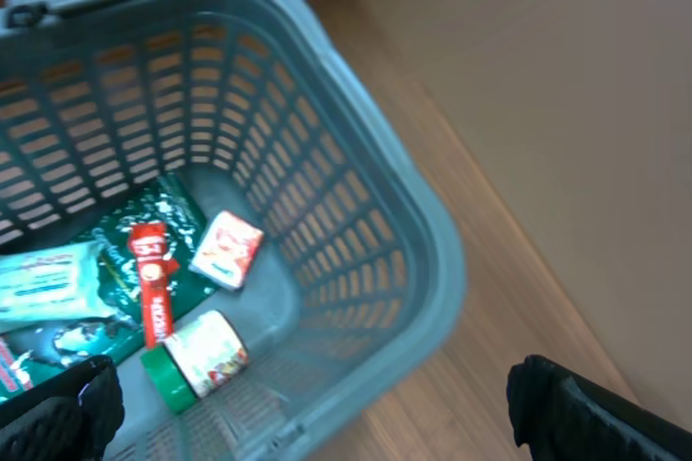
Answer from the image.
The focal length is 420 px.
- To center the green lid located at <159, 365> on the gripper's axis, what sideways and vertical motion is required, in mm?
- left by 150 mm / down by 207 mm
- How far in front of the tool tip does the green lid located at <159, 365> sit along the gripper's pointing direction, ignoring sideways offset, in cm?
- 21.7 cm
